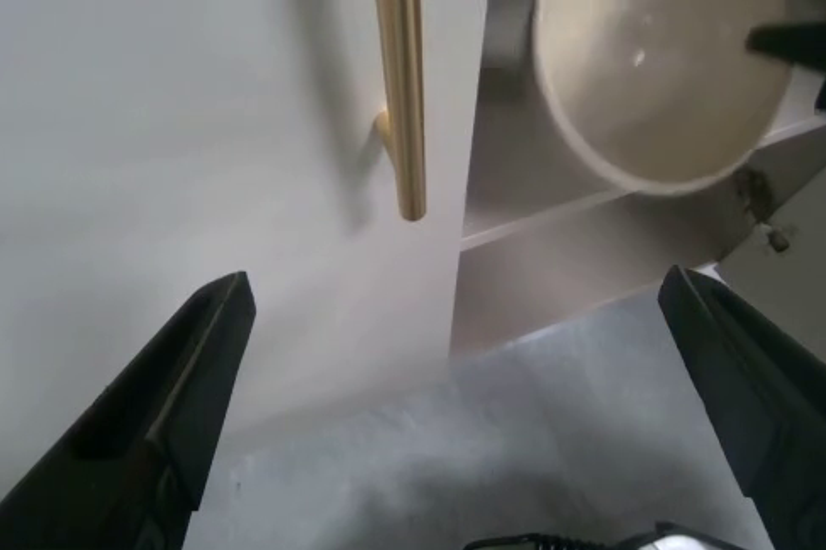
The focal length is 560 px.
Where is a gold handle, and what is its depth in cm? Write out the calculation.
Location: (399, 121)
Opposite edges: (382, 110), (422, 109)
Size in the image = sqrt((422 - 382)**2 + (110 - 109)**2) = 40 px
True size ~ 1.4 cm
Distance from the camera = focal length * true size / size in the image = 560 * 1.4 / 40 = 19.6 cm
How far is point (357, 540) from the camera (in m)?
0.671
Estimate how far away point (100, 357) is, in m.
0.294
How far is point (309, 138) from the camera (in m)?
0.208
